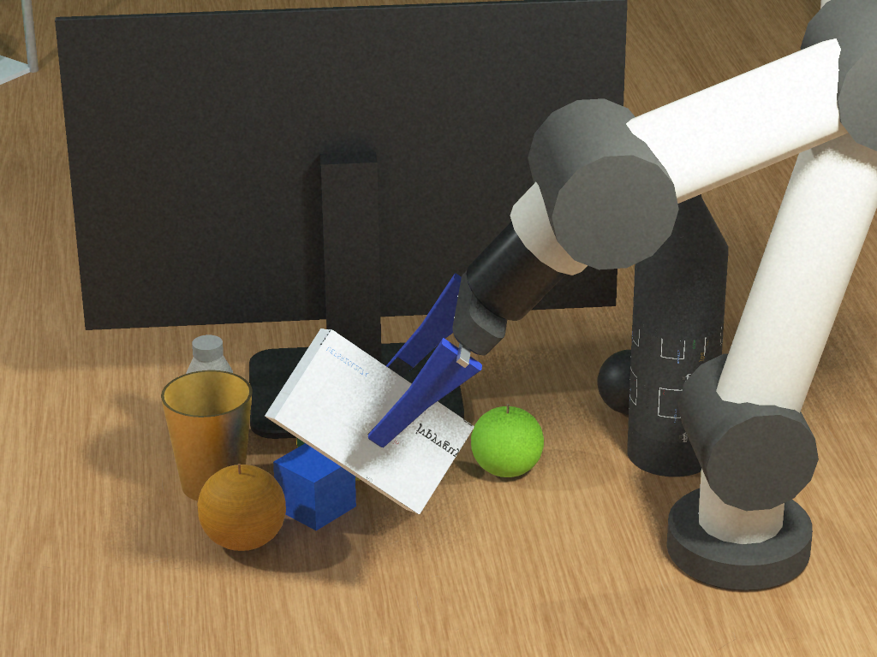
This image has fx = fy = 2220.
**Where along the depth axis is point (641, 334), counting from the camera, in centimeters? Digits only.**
213

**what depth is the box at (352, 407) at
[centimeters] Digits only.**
193

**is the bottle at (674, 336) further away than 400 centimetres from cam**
Nope

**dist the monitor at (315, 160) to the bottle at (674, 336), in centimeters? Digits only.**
40

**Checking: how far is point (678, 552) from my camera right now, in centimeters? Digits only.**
204

